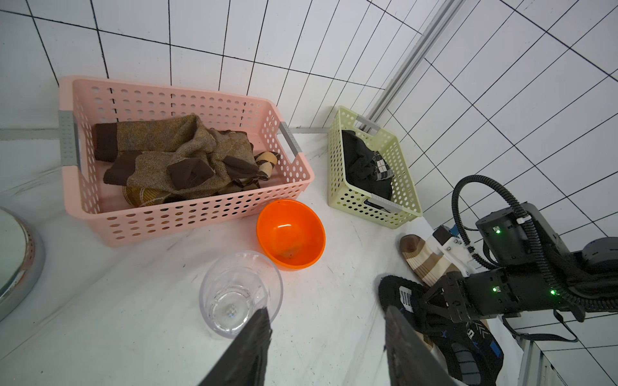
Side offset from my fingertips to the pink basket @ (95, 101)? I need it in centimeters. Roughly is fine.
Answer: Estimate: 32 centimeters left.
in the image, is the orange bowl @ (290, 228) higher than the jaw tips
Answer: Yes.
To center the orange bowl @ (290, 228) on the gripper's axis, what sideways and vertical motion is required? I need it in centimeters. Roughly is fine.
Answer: It's 5 centimeters left and 13 centimeters down in the gripper's frame.
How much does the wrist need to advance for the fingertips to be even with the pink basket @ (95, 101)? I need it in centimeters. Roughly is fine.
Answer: Roughly 27 centimeters.
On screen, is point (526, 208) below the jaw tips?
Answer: No.
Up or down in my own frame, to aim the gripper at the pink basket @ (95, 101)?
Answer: Shift up.
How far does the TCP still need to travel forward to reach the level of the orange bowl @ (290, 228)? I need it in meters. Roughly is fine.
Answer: Something like 0.25 meters.
